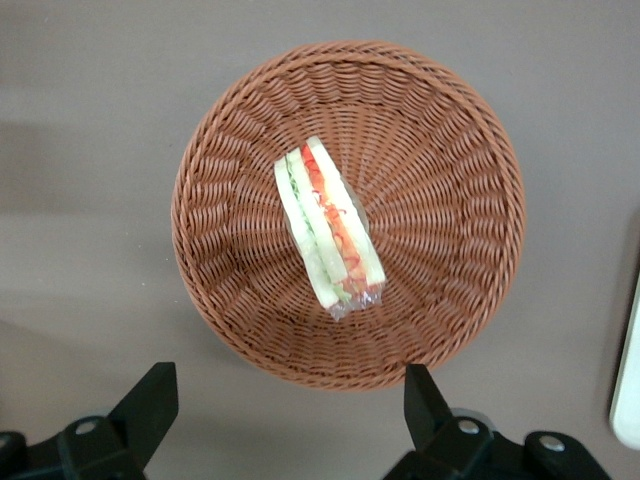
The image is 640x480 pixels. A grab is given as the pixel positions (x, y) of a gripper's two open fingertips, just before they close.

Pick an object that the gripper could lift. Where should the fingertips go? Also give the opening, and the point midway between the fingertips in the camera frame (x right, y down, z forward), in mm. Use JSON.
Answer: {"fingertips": [[303, 289], [386, 239]], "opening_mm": 69, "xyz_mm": [15, 14, 276]}

